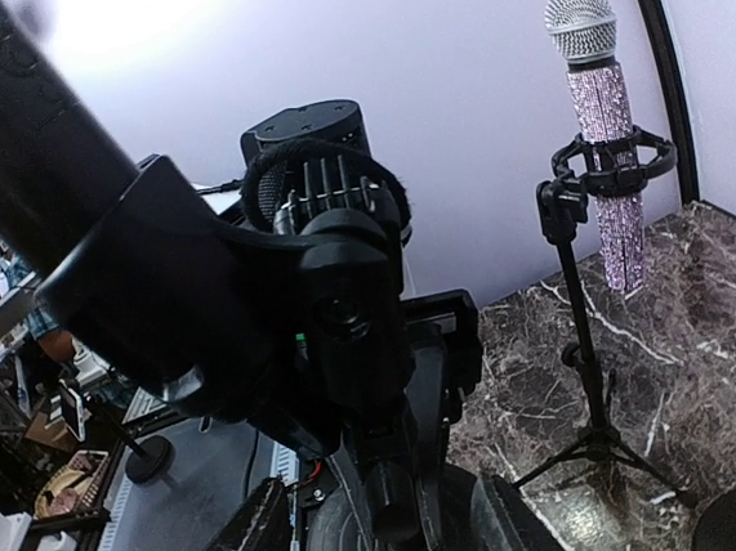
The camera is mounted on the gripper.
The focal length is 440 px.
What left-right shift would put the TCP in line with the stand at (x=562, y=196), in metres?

0.110m right

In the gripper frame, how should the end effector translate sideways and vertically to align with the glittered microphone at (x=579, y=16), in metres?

0.127m right, 0.138m up

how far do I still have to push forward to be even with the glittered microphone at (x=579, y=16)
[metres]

0.218m

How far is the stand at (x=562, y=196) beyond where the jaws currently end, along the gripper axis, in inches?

7.3in

